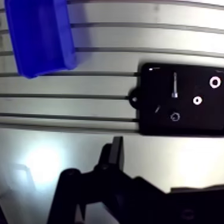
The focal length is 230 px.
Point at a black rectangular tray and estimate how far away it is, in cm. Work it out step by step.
Pixel: (218, 119)
Endpoints: (183, 136), (185, 64)
Span in the image = sqrt((185 - 183)^2 + (136 - 64)^2) = 72 px
Actual span: about 15.4 cm
Depth = focal length * actual span / span in the image = 230 * 15.4 / 72 = 49.2 cm
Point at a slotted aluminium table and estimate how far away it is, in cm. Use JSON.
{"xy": [96, 110], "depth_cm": 48.8}
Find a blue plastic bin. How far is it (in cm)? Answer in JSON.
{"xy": [40, 36], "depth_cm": 42.8}
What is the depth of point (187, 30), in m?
0.425
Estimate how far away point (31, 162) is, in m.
0.530
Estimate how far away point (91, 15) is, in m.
0.415
